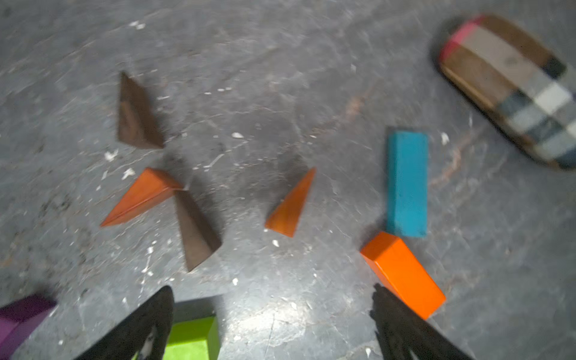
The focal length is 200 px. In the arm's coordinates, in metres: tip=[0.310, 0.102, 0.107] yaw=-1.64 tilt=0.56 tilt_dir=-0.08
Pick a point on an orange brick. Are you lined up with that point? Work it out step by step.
Orange brick: pixel (388, 256)
Spot straight below the gripper: (278, 248)
Offset right in the image ≈ 0.092 m
Offset up in the image ≈ -0.001 m
Image right, in the arm's axes = (cos(yaw), sin(yaw)) = (cos(-1.64), sin(-1.64)) = (-0.069, -0.998)
Image up, in the arm's axes = (-sin(yaw), cos(yaw)) = (0.998, -0.069)
Move = offset right × image right + offset up × image up = 0.092 × (-0.069, -0.998) + (-0.001) × (0.998, -0.069) = (-0.007, -0.092) m
New position = tip + move = (0.310, 0.102) + (-0.007, -0.092) = (0.303, 0.010) m
Length of the move = √((-0.007)² + (-0.092)²) = 0.092 m
Lined up (within 0.02 m)? 0.092 ≥ 0.02, so no
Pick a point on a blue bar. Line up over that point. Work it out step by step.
Blue bar: pixel (406, 144)
Spot straight below the gripper: (278, 248)
Offset right in the image ≈ 0.120 m
Offset up in the image ≈ 0.092 m
Image right, in the arm's axes = (cos(yaw), sin(yaw)) = (cos(-1.64), sin(-1.64)) = (-0.069, -0.998)
Image up, in the arm's axes = (-sin(yaw), cos(yaw)) = (0.998, -0.069)
Move = offset right × image right + offset up × image up = 0.120 × (-0.069, -0.998) + 0.092 × (0.998, -0.069) = (0.084, -0.126) m
New position = tip + move = (0.310, 0.102) + (0.084, -0.126) = (0.394, -0.024) m
Length of the move = √(0.084² + (-0.126)²) = 0.151 m
Lined up already (within 0.02 m)? 0.151 ≥ 0.02, so no
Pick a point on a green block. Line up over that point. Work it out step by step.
Green block: pixel (193, 339)
Spot straight below the gripper: (278, 248)
Offset right in the image ≈ -0.067 m
Offset up in the image ≈ -0.060 m
Image right, in the arm's axes = (cos(yaw), sin(yaw)) = (cos(-1.64), sin(-1.64)) = (-0.069, -0.998)
Image up, in the arm's axes = (-sin(yaw), cos(yaw)) = (0.998, -0.069)
Move = offset right × image right + offset up × image up = -0.067 × (-0.069, -0.998) + (-0.060) × (0.998, -0.069) = (-0.055, 0.071) m
New position = tip + move = (0.310, 0.102) + (-0.055, 0.071) = (0.255, 0.173) m
Length of the move = √((-0.055)² + 0.071²) = 0.090 m
Lined up already (within 0.02 m)? 0.090 ≥ 0.02, so no
